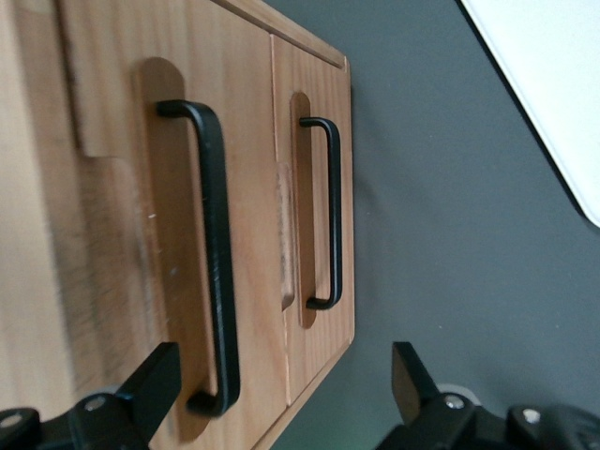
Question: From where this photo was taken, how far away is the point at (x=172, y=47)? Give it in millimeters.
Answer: 181 mm

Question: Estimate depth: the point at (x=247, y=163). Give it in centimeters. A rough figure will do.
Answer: 24 cm

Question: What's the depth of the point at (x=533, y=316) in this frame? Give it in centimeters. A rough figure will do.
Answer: 37 cm

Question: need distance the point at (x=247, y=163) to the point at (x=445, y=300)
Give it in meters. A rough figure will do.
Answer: 0.29 m

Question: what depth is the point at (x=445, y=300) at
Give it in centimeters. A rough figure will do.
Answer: 41 cm

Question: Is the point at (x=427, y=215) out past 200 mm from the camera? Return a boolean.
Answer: true

